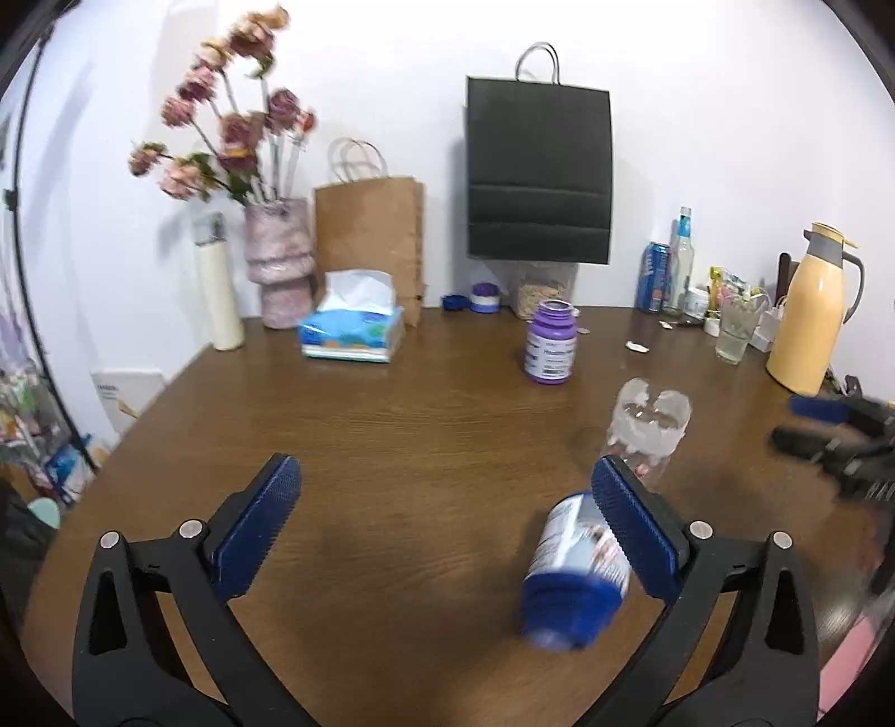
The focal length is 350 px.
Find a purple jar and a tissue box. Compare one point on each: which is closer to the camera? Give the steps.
Purple jar: at (551, 341), depth ≈ 41.0 cm
Tissue box: at (330, 334), depth ≈ 47.0 cm
Comparison: 41.0 < 47.0
Closer to the camera: purple jar
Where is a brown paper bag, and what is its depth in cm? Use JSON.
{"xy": [368, 220], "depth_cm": 56.3}
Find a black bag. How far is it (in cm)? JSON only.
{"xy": [538, 142], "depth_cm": 46.9}
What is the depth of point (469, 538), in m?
0.237
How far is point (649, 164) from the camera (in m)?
0.586
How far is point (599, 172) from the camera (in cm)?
48.1
